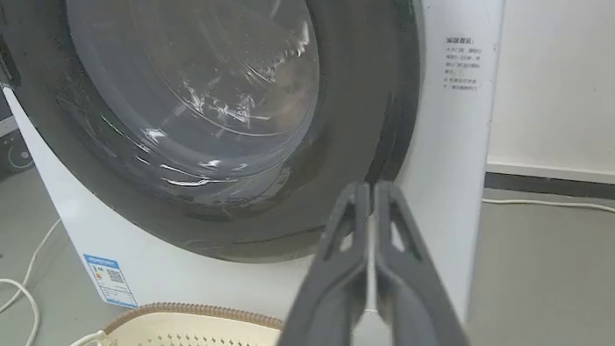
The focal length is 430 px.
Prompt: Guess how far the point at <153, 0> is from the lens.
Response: About 49.1 cm

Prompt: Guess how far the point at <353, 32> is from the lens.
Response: About 34.5 cm

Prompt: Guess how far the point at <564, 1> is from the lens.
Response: About 74.7 cm

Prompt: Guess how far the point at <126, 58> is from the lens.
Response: About 55.2 cm

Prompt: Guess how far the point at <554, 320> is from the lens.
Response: About 66.7 cm

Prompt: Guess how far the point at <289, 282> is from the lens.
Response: About 58.6 cm

